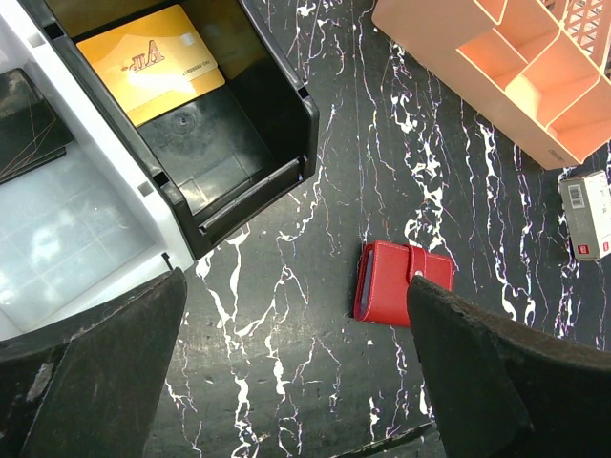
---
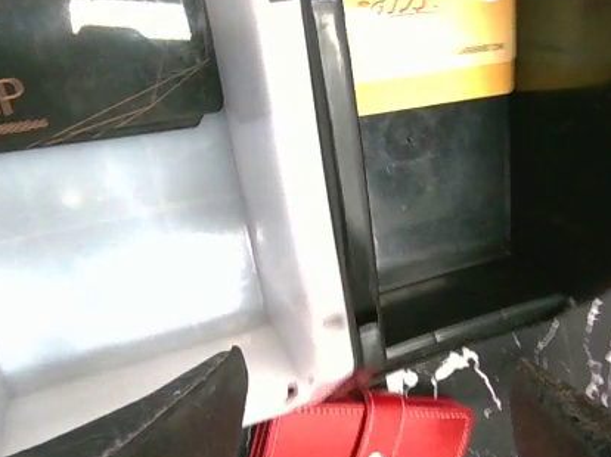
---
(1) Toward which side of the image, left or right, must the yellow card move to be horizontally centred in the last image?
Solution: left
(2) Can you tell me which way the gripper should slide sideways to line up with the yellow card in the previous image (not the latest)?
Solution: left
